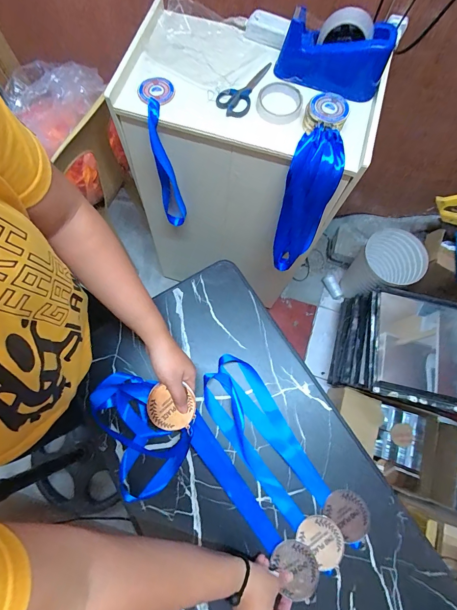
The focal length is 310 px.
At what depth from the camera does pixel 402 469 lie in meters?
1.122

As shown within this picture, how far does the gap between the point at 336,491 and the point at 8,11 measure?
164.0 centimetres

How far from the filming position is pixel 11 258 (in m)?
0.270

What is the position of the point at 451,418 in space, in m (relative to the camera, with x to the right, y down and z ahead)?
(0.799, 0.406, 1.160)

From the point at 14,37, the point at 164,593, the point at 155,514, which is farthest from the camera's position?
the point at 14,37

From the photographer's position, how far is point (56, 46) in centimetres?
104.6

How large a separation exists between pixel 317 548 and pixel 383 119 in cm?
122.6

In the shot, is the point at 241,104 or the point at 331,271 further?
the point at 331,271

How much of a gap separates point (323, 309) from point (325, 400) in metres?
0.865

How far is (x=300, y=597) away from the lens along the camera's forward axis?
0.490m

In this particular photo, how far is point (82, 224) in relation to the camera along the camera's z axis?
1.303ft

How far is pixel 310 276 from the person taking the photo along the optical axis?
1469 millimetres

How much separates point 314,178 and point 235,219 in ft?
1.113

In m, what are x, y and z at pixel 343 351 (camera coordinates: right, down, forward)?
(0.442, 0.181, 1.226)

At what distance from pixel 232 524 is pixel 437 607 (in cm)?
34.4

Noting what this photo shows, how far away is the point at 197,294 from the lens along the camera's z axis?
649 millimetres

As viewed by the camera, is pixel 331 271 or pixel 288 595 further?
pixel 331 271

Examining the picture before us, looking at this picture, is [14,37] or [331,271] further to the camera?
[331,271]

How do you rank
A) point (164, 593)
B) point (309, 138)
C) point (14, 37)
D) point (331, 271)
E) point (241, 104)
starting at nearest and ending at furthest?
1. point (164, 593)
2. point (309, 138)
3. point (241, 104)
4. point (14, 37)
5. point (331, 271)

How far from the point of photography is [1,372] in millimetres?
263

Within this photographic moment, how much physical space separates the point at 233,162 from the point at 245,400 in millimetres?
548

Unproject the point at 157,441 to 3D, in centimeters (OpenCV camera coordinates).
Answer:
(-12.9, 24.4, 55.6)

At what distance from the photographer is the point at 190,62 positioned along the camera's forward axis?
0.694 m
